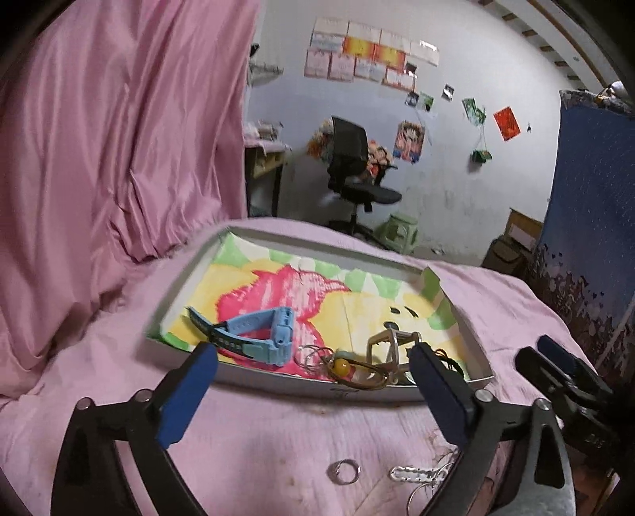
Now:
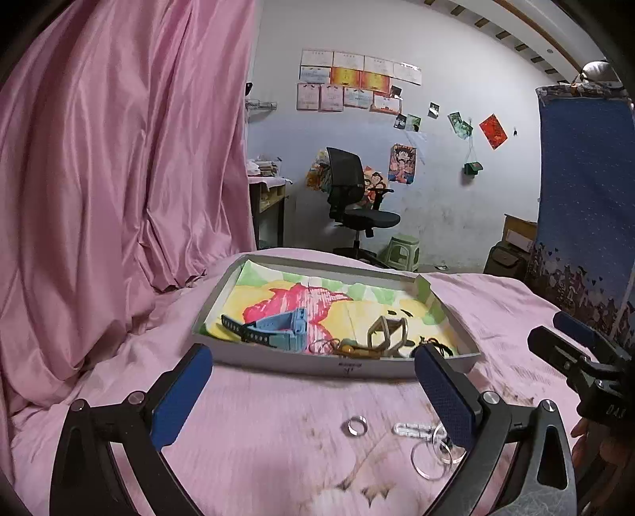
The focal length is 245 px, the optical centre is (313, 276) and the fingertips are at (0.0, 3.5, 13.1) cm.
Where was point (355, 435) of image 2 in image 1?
[344, 482]
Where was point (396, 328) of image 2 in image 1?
[405, 342]
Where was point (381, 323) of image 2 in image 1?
[390, 336]
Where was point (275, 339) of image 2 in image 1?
[251, 348]
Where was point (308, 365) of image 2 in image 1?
[291, 387]
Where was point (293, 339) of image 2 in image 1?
[273, 352]
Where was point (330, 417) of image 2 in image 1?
[315, 458]
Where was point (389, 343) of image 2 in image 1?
[396, 364]
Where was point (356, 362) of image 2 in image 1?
[352, 389]
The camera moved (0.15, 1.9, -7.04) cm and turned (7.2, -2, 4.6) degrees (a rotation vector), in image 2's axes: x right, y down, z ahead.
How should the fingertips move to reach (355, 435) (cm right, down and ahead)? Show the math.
Match in image 1: (344, 482)
Lens distortion: too large to triangulate
Depth by eye ≈ 17.3 cm
Right of the camera ≈ 3.5 cm
Down from the camera ≈ 13.4 cm
Offset = (right, down, depth) - fingertips = (3.5, 13.4, 17.3) - (0.0, 3.5, 13.1) = (3.5, 9.9, 4.2) cm
Between the fingers? no
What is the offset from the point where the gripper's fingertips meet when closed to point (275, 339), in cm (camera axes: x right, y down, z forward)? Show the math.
Match in image 1: (251, 348)
Lens distortion: small
With the camera's turn undone = (251, 348) rotated by (-7.2, 2, -4.6) degrees = (265, 387)
Shift in y = 387 - 339 = 48 px
Pixels from centre = 387 - 276 = 111 px
Depth = (focal length · move down - pixels from centre · move ahead) / shift = (245 · 1.9 - 111 · (-7.04)) / 48 = (465.5 - (-781.44)) / 48 = 1246.94 / 48 = 26.0 cm
Right of the camera ≈ -4.2 cm
Down from the camera ≈ 6.9 cm
Offset = (right, down, depth) - fingertips = (-4.2, 6.9, 26.0) - (0.0, 3.5, 13.1) = (-4.2, 3.4, 12.9) cm
Between the fingers? no
